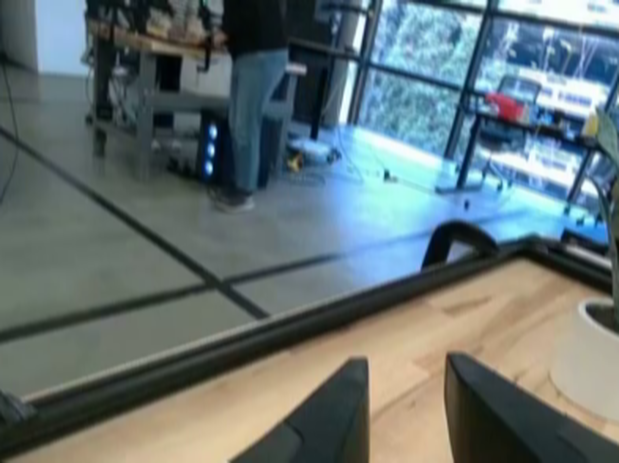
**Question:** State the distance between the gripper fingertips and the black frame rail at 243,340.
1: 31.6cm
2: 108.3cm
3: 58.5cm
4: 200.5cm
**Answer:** 1

